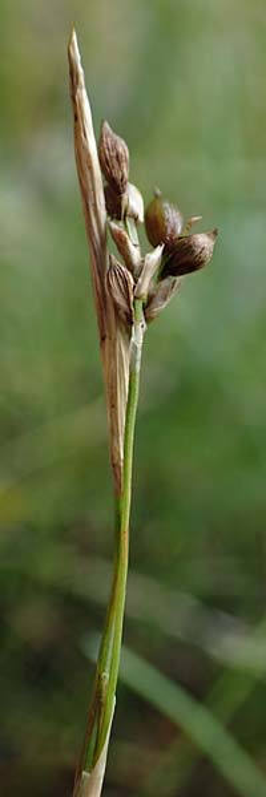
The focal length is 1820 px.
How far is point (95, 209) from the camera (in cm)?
10.0
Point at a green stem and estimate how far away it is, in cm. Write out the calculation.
Pixel: (119, 575)
Endpoints: (75, 795), (138, 300)
Size in pixels = sqrt((138 - 75)^2 + (795 - 300)^2) = 499 px
True size ≈ 2.7 cm
Depth = focal length * true size / size in pixels = 1820 * 2.7 / 499 = 9.8 cm
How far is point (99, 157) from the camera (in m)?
0.10
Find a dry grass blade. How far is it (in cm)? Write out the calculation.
Pixel: (100, 262)
Endpoints: (72, 31), (120, 489)
Size in pixels = sqrt((120 - 72)^2 + (489 - 31)^2) = 461 px
True size ≈ 2.5 cm
Depth = focal length * true size / size in pixels = 1820 * 2.5 / 461 = 9.9 cm
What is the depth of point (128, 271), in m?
0.10
